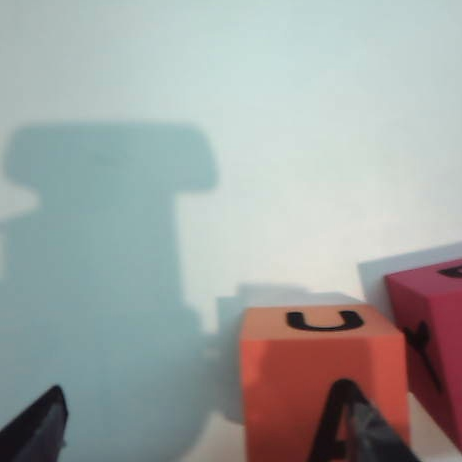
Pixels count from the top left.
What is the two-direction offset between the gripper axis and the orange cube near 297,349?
right: 0.024 metres / down: 0.023 metres
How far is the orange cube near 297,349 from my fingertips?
0.052 metres
